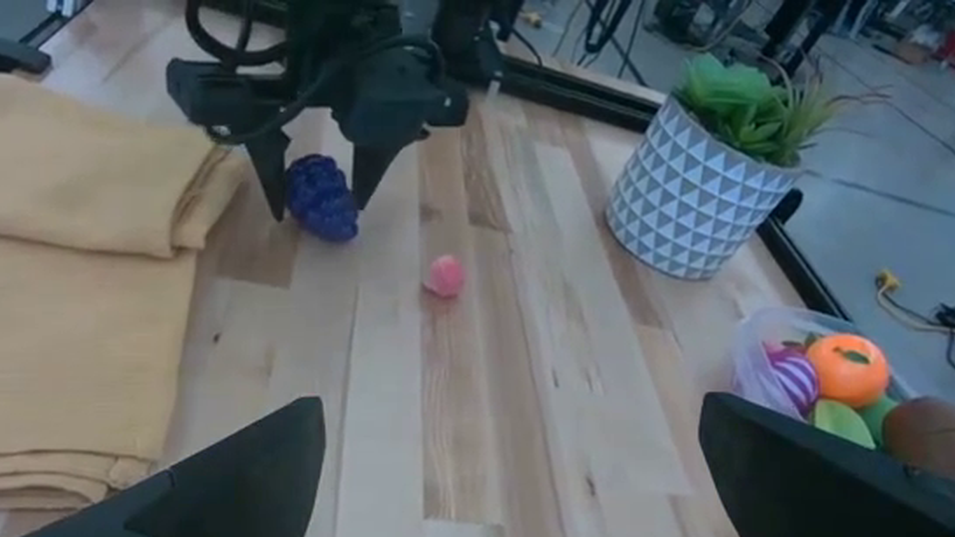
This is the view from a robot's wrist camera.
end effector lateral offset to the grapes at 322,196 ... Left by 4.1 in
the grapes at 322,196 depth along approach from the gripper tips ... 11.5 in
